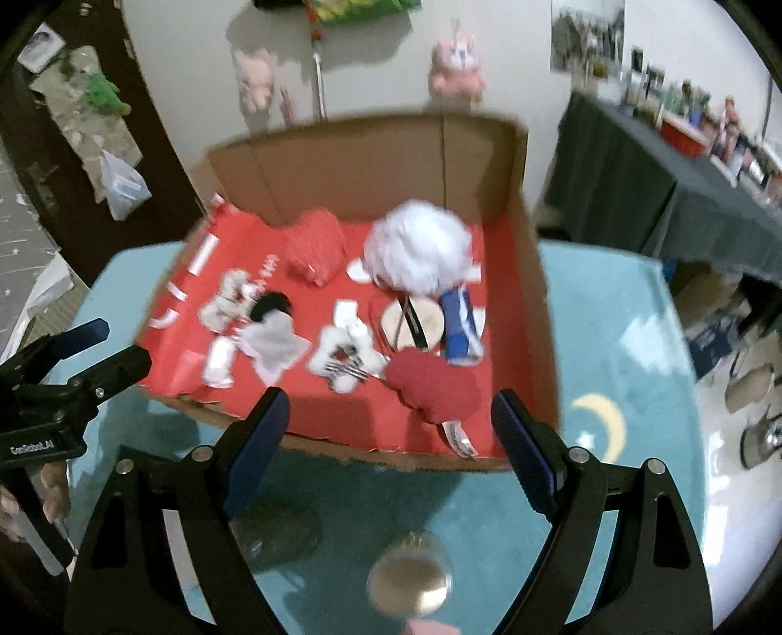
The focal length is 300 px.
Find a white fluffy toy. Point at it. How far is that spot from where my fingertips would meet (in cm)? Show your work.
Where the fingertips would meet: at (391, 394), depth ~ 12.9 cm
White fluffy toy: at (419, 247), depth ~ 23.9 cm
Ahead = object depth - fingertip depth = 23.9 - 12.9 = 11.0 cm
Right of the fingertips ~ 2.4 cm
Down from the fingertips ~ -8.8 cm
Total distance = sqrt(ahead**2 + right**2 + down**2) = sqrt(11.0**2 + 2.4**2 + (-8.8)**2) = 14.3 cm
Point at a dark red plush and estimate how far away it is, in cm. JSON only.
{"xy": [444, 391], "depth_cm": 19.4}
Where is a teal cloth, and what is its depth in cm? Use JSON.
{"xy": [482, 517], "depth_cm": 16.6}
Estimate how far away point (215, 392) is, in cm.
23.9
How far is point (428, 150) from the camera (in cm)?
26.2
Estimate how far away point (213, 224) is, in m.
0.320
